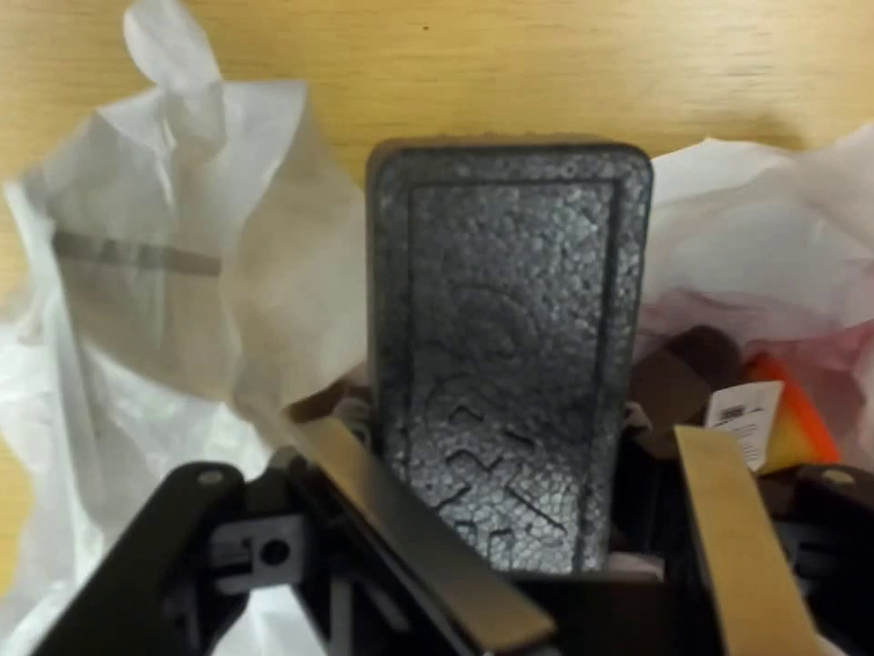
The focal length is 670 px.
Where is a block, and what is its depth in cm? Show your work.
Position in the image: (510, 320)
Edge pixels: (370, 357), (630, 357)
Size in pixels = 630 - 370 = 260 px
True size ≈ 5.0 cm
Depth = focal length · true size / size in pixels = 670 · 5.0 / 260 = 12.9 cm
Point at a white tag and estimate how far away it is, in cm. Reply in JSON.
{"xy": [747, 414], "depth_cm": 27.0}
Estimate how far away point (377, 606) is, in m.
0.101
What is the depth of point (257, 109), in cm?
26.1
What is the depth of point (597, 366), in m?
0.131
